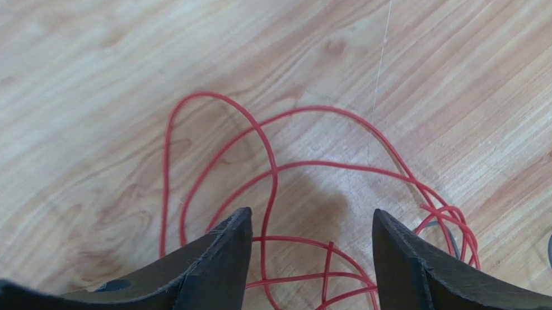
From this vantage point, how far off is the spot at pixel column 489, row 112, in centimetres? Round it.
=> 18cm
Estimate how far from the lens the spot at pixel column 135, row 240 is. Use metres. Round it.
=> 0.17m
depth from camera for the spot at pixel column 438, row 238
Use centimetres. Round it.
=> 18cm
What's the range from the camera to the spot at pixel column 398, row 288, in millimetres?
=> 99mm
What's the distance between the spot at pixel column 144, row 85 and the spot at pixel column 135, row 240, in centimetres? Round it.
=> 7cm
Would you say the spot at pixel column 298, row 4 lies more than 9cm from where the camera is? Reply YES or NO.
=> YES
